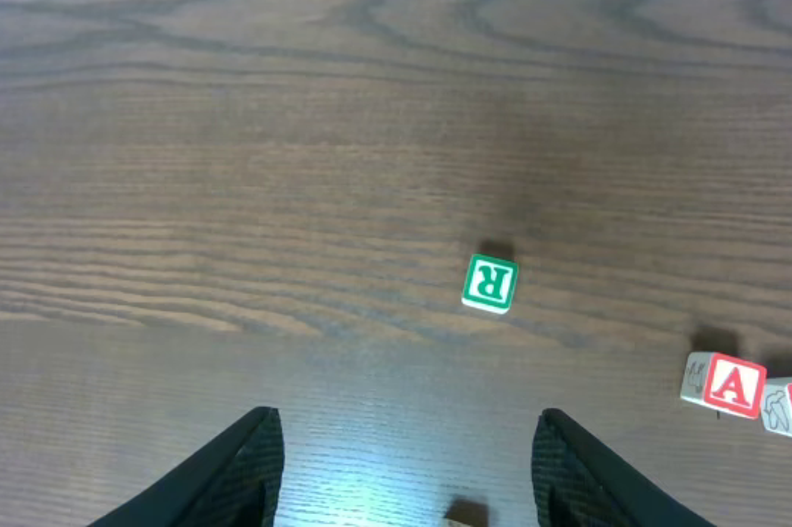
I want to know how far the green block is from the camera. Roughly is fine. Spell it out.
thirty centimetres

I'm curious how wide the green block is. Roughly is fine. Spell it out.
three centimetres

